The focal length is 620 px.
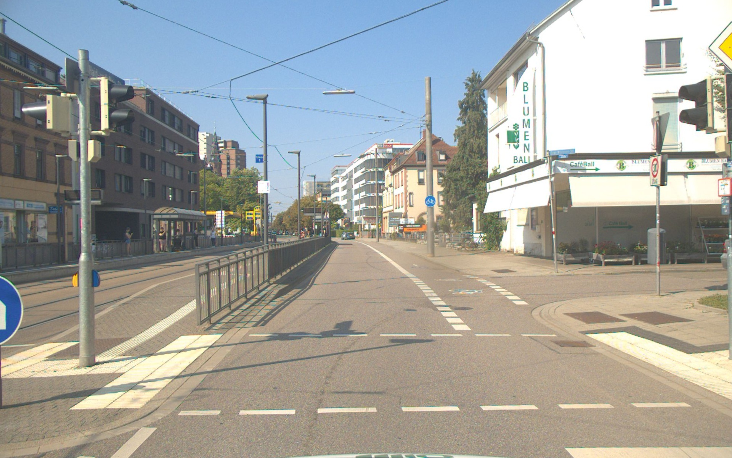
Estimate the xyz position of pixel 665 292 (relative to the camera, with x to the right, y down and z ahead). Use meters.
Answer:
(6.28, 1.38, 13.19)

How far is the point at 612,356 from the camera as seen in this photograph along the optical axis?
25.0 ft

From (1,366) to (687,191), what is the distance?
796 inches

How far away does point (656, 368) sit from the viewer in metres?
6.90

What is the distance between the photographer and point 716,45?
6970mm

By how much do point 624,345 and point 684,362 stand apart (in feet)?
4.14

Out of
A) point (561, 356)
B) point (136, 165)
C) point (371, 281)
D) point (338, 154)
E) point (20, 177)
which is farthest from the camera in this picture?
point (136, 165)

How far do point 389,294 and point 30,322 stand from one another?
9623 mm

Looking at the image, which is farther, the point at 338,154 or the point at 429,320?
the point at 338,154

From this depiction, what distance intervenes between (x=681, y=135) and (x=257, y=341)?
2503 centimetres

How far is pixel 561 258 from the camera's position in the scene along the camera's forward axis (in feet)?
74.9

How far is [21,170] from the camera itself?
4381 centimetres

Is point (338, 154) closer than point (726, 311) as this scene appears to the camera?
No

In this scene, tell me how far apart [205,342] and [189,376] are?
75.7 inches

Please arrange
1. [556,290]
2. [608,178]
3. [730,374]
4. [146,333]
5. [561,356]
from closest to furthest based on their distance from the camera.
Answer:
1. [730,374]
2. [561,356]
3. [146,333]
4. [556,290]
5. [608,178]

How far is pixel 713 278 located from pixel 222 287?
497 inches

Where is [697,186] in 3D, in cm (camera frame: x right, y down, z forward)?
(1067, -123, 2021)

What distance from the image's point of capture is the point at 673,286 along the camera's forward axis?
1469 cm

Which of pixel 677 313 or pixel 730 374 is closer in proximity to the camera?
pixel 730 374

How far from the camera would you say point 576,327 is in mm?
9639

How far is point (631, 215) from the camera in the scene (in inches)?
881

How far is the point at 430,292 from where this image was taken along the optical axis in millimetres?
14541

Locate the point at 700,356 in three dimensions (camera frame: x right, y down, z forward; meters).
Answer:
(3.91, 1.49, 7.32)
